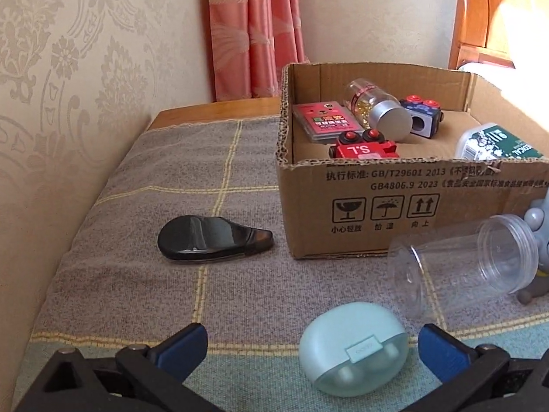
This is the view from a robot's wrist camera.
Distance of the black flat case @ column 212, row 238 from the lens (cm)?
23.1

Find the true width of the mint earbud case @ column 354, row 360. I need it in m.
0.057

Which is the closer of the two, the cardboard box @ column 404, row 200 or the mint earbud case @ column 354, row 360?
mint earbud case

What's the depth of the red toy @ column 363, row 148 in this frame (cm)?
24.6

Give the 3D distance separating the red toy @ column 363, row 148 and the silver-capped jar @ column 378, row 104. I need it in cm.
8.2

